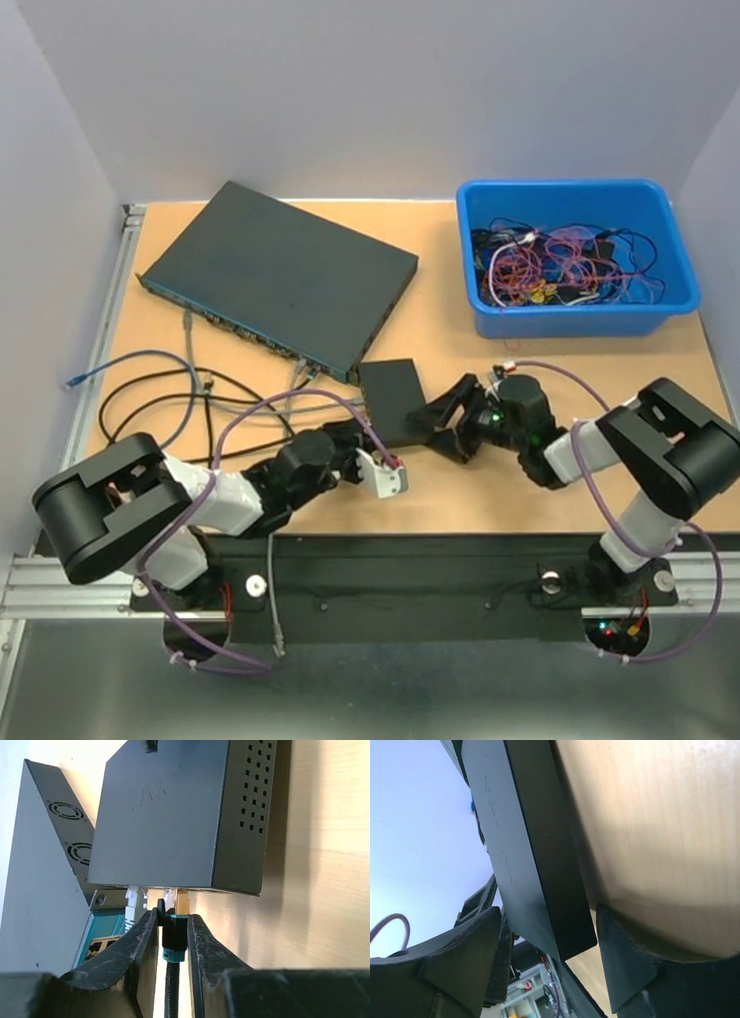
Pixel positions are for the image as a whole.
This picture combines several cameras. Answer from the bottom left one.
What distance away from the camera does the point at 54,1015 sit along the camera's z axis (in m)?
0.03

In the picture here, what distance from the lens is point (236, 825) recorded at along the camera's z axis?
0.11 meters

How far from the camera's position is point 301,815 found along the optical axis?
0.14 meters

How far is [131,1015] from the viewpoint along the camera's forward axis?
0.05m

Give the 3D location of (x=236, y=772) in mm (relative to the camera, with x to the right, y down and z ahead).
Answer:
(18, -38, 107)

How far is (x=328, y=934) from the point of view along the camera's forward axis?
0.418 feet

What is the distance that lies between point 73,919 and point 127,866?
0.11 m

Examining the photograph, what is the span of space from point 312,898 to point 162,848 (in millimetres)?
70

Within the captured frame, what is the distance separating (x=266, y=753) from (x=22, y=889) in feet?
1.25

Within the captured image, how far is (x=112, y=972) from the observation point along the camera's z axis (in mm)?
77

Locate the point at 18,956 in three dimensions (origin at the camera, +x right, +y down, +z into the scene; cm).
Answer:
(-23.6, 11.1, 42.4)

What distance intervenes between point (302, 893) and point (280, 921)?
0.02 metres

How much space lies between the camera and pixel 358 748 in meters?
0.12

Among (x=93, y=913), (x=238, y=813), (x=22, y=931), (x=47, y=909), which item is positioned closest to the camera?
(x=238, y=813)

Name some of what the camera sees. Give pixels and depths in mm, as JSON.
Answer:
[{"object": "black switch", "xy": [192, 795], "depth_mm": 118}, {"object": "plug", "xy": [173, 943], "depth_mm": 125}]

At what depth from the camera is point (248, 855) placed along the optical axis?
0.11 metres

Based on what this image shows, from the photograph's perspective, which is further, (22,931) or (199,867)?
(22,931)

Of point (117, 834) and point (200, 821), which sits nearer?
point (200, 821)
